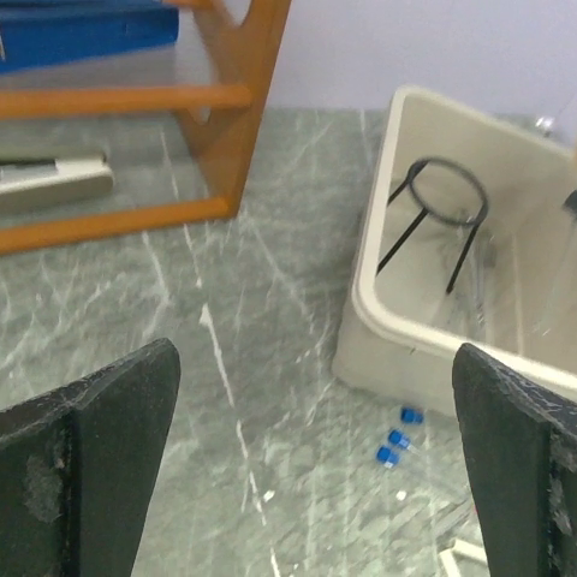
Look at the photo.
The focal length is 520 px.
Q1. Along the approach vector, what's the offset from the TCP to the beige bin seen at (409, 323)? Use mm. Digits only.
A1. 124

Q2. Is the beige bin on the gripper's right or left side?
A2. right

